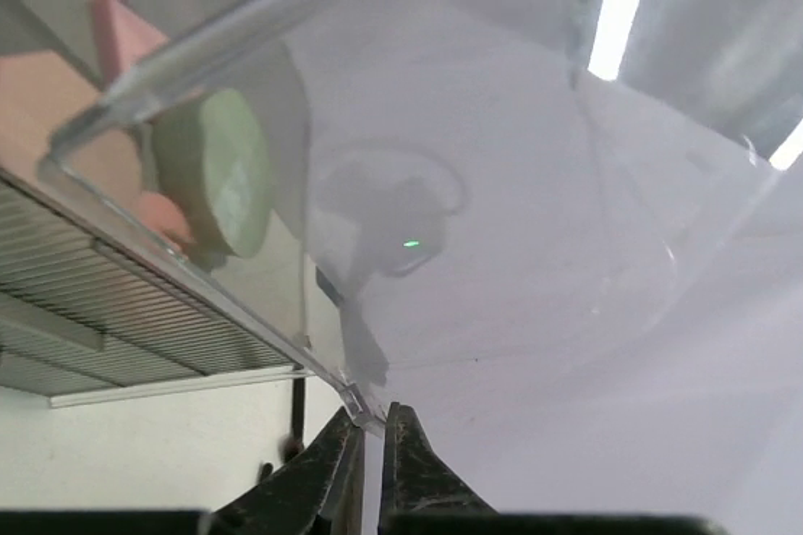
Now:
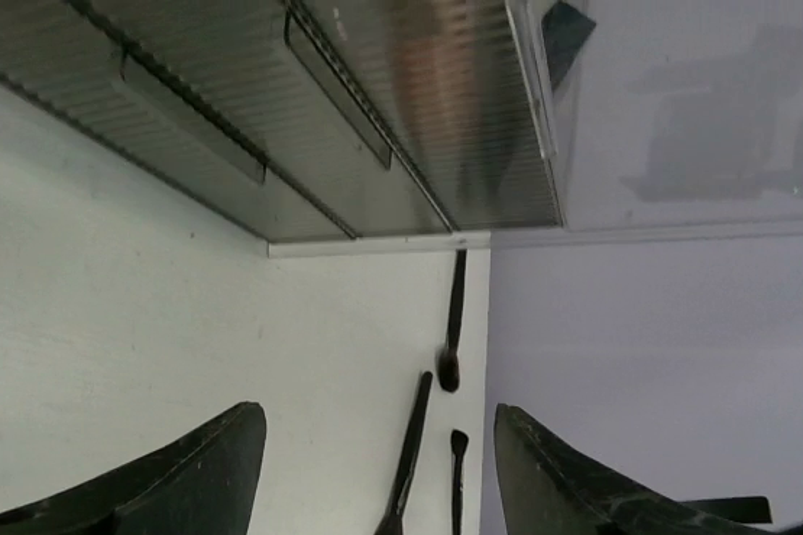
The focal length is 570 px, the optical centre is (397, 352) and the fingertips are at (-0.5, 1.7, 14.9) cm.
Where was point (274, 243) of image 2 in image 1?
[53, 396]
